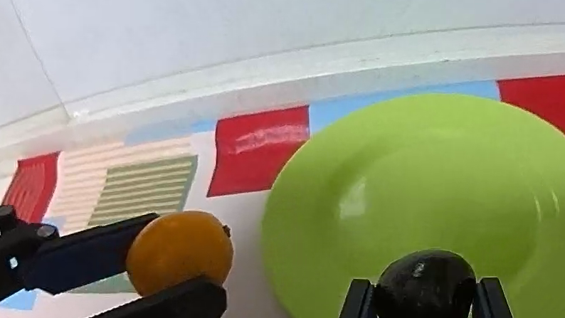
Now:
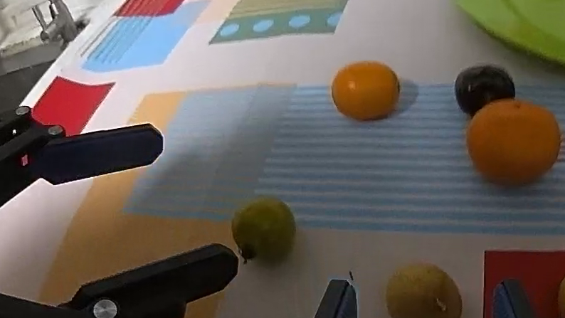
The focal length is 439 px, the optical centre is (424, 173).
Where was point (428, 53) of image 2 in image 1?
out of view
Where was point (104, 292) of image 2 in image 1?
on the gripper
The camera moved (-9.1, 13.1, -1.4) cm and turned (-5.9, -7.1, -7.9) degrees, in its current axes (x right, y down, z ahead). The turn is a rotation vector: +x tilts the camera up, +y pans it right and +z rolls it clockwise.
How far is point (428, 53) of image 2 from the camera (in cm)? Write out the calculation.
Match in image 1: out of view, so can't triangulate
Depth ≈ 27.1 cm
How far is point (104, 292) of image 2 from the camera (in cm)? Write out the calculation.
Match in image 1: it moves with the camera, so can't triangulate
Depth ≈ 9.4 cm
